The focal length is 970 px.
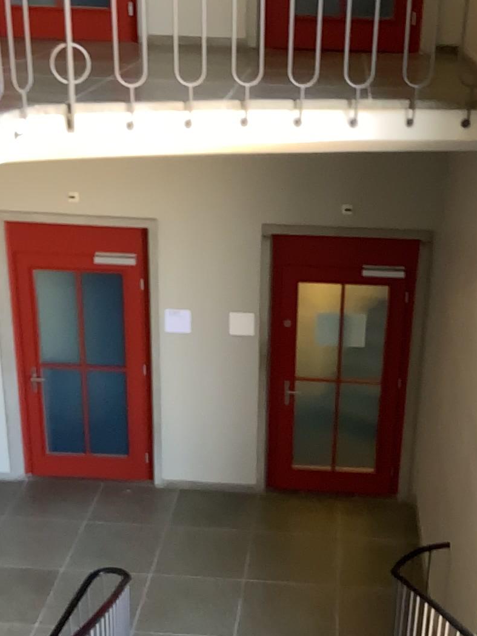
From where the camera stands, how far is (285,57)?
488cm

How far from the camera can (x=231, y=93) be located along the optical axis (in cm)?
492

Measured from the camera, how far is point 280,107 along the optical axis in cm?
496

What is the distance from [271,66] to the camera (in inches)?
194

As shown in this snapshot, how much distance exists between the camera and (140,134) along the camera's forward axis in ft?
15.7
